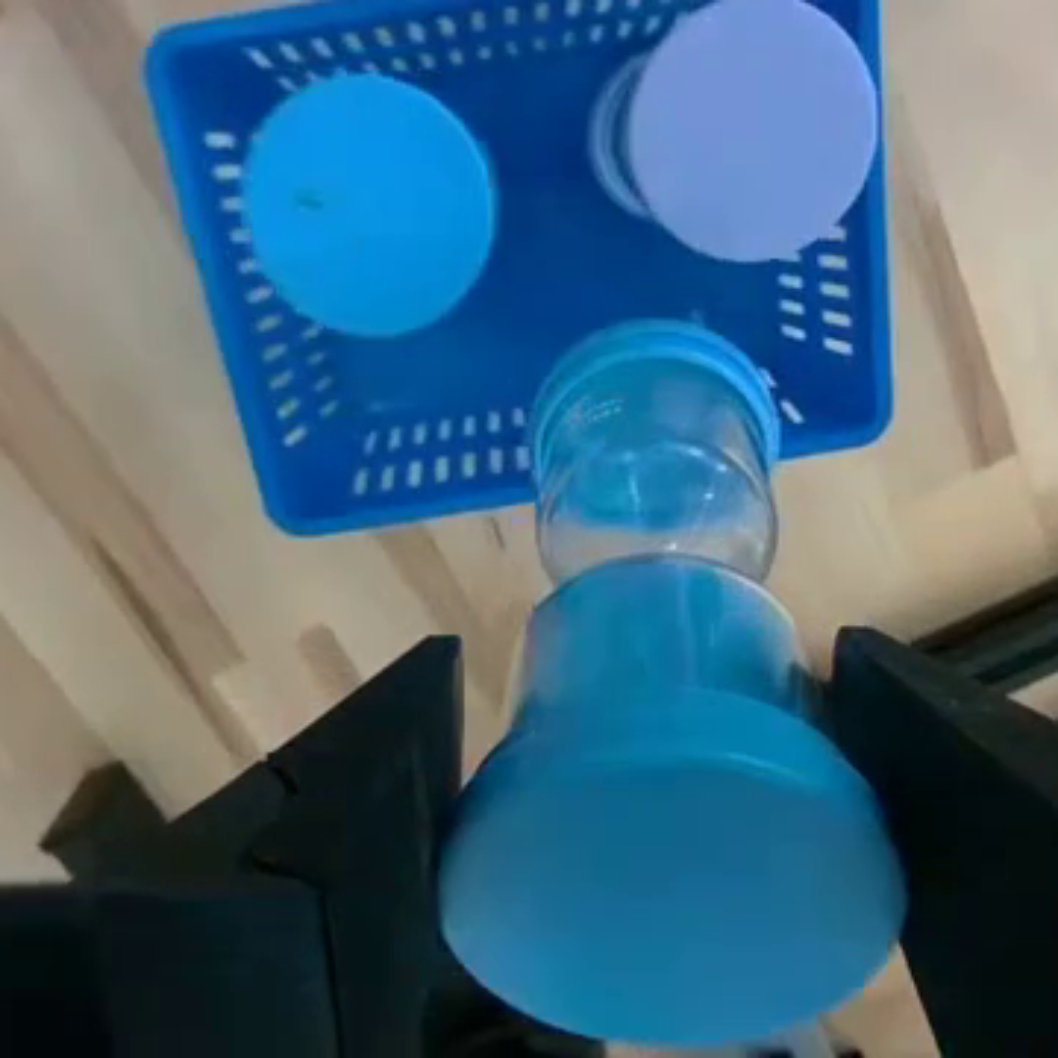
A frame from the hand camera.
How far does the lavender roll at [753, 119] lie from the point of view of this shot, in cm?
Maybe 18.7 cm.
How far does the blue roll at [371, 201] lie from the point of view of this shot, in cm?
Maybe 19.0 cm.
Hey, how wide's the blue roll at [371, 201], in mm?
50 mm wide.
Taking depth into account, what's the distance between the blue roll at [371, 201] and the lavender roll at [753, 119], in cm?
7.7 cm
